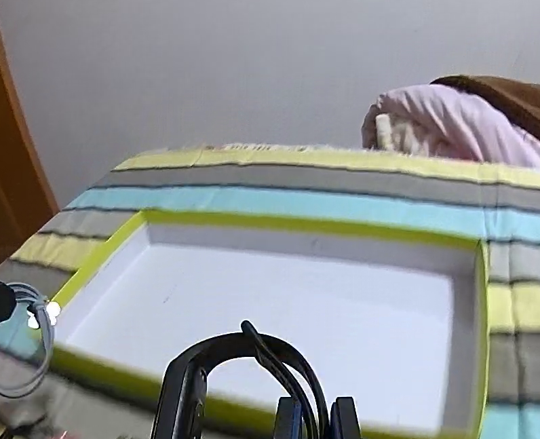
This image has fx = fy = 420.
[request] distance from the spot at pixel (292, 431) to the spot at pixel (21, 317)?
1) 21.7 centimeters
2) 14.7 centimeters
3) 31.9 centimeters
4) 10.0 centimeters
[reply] 3) 31.9 centimeters
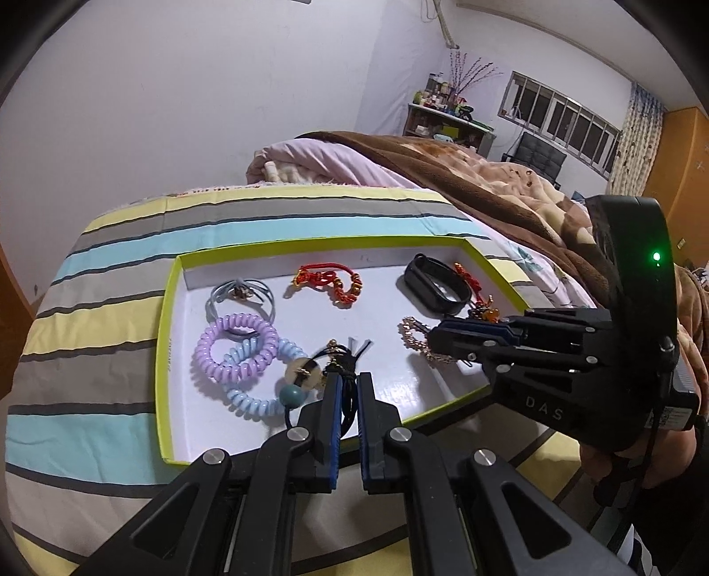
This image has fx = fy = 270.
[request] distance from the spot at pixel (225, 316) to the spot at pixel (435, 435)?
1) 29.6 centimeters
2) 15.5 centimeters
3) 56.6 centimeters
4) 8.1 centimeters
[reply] 2) 15.5 centimeters
